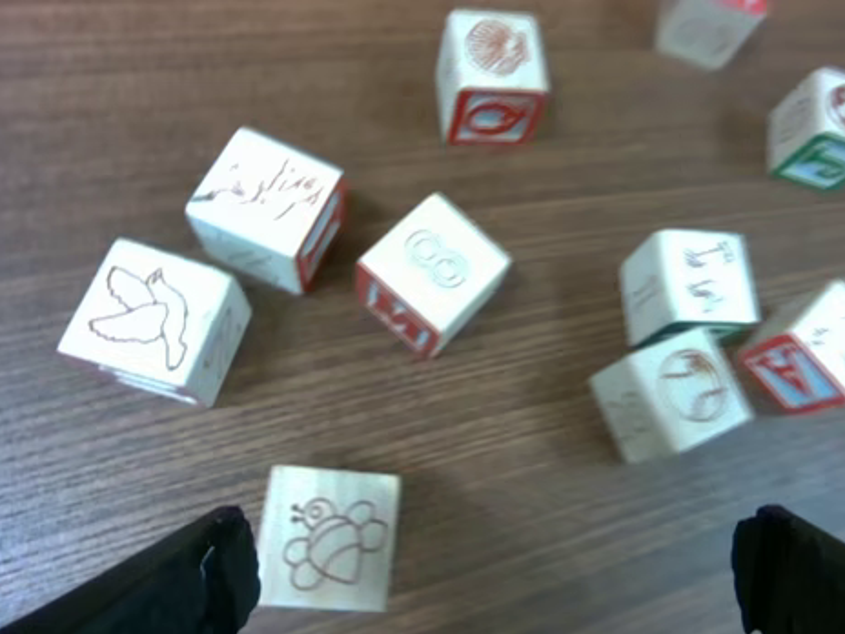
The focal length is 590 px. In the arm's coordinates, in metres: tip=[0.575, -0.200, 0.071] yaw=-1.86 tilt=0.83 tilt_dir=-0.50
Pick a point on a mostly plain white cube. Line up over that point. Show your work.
Mostly plain white cube: at (669, 394)
Spot straight below the gripper: (438, 539)
Gap right in the picture ≈ 0.061 m
Gap up in the picture ≈ 0.040 m
Picture right, in the arm's axes = (cos(yaw), sin(yaw)) = (cos(-1.86), sin(-1.86)) = (-0.285, -0.958)
Picture up, in the arm's axes = (-sin(yaw), cos(yaw)) = (0.958, -0.285)
Move = gap right · picture right + gap up · picture up = 0.061 · (-0.285, -0.958) + 0.040 · (0.958, -0.285) = (0.021, -0.070) m
Goal = tip + move = (0.575, -0.200) + (0.021, -0.070) = (0.596, -0.270) m
Length of the move = √(0.021² + (-0.070)²) = 0.073 m
Lined up before the move (within 0.02 m)? 0.073 ≥ 0.02, so no
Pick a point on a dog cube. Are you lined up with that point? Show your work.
Dog cube: at (263, 210)
Spot straight below the gripper: (438, 539)
Gap right in the picture ≈ -0.054 m
Gap up in the picture ≈ 0.081 m
Picture right, in the arm's axes = (cos(yaw), sin(yaw)) = (cos(-1.86), sin(-1.86)) = (-0.285, -0.958)
Picture up, in the arm's axes = (-sin(yaw), cos(yaw)) = (0.958, -0.285)
Move = gap right · picture right + gap up · picture up = -0.054 · (-0.285, -0.958) + 0.081 · (0.958, -0.285) = (0.093, 0.029) m
Goal = tip + move = (0.575, -0.200) + (0.093, 0.029) = (0.668, -0.171) m
Length of the move = √(0.093² + 0.029²) = 0.097 m
Lined up (within 0.02 m)? 0.097 ≥ 0.02, so no
